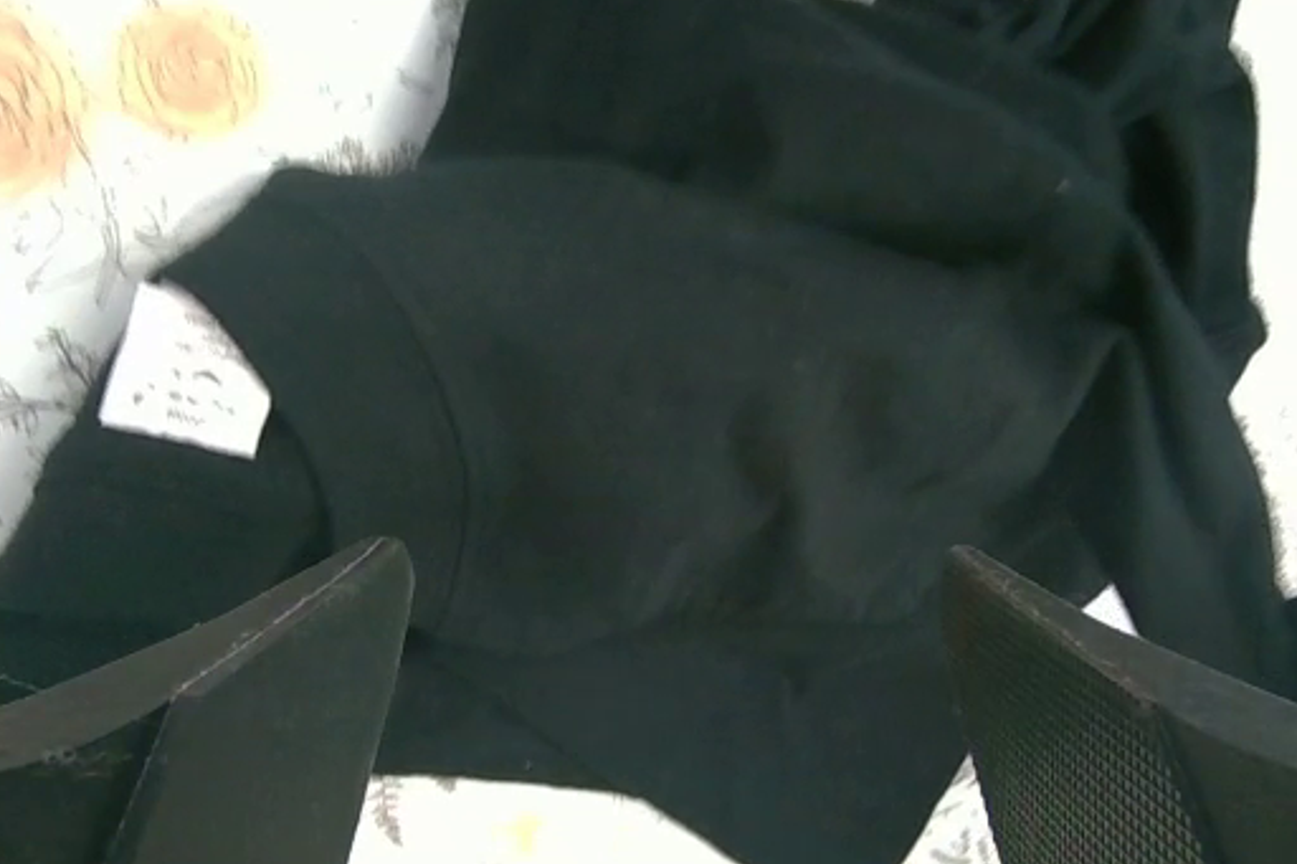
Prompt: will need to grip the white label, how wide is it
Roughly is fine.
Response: 3 centimetres

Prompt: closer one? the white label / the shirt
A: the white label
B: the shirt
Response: A: the white label

